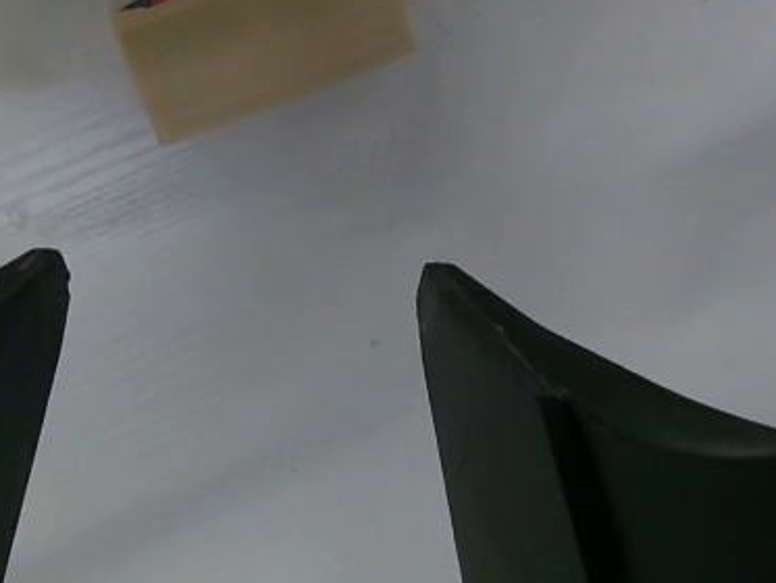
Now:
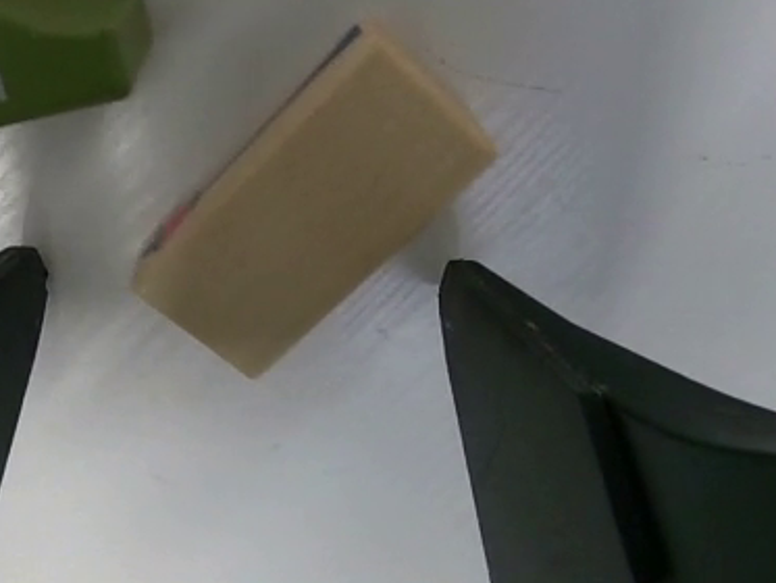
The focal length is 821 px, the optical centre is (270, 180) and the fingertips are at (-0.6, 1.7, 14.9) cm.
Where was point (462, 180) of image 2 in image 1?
[386, 56]
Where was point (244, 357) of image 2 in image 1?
[168, 121]
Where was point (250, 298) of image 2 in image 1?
[199, 77]
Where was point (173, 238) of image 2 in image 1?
[162, 5]
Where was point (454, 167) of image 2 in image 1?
[386, 45]
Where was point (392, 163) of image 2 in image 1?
[350, 22]
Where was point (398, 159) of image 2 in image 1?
[356, 21]
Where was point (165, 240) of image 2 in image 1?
[155, 3]
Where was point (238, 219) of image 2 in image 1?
[226, 12]
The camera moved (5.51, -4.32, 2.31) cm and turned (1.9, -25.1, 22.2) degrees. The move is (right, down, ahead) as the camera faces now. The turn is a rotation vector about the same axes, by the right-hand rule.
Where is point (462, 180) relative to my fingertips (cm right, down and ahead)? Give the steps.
In image 1: (386, 56)
Lens distortion: small
Corrected for the turn = (386, 56) rotated by (-1.9, 25.1, -22.2) degrees = (728, -51)
Shift in x = 728 - 462 = 266 px
Pixels from centre = 728 - 270 = 458 px
Depth = (focal length * move right - pixels from centre * move ahead) / shift = (821 * 5.51 - 458 * 2.31) / 266 = (4523.71 - 1057.98) / 266 = 3465.73 / 266 = 13.0 cm
Right of the camera = (x - centre x) * depth / focal length = (462 - 270) * 13.0 / 821 = 3.0 cm
Down from the camera = (y - centre y) * depth / focal length = (180 - 180) * 13.0 / 821 = 0.0 cm
Offset = (right, down, depth) - fingertips = (3.0, 0.0, 13.0) - (-0.6, 1.7, 14.9) = (3.6, -1.7, -1.9) cm
If I closed now, would that point be between the fingertips? no
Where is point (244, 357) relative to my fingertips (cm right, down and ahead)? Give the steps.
In image 1: (168, 121)
Lens distortion: small
Corrected for the turn = (168, 121) rotated by (-1.9, 25.1, -22.2) degrees = (517, 119)
Shift in x = 517 - 244 = 273 px
Pixels from centre = 517 - 270 = 247 px
Depth = (focal length * move right - pixels from centre * move ahead) / shift = (821 * 5.51 - 247 * 2.31) / 273 = (4523.71 - 570.57) / 273 = 3953.14 / 273 = 14.5 cm
Right of the camera = (x - centre x) * depth / focal length = (244 - 270) * 14.5 / 821 = -0.5 cm
Down from the camera = (y - centre y) * depth / focal length = (357 - 180) * 14.5 / 821 = 3.1 cm
Offset = (right, down, depth) - fingertips = (-0.5, 3.1, 14.5) - (-0.6, 1.7, 14.9) = (0.1, 1.4, -0.4) cm
If I closed now, would that point be between the fingertips? yes
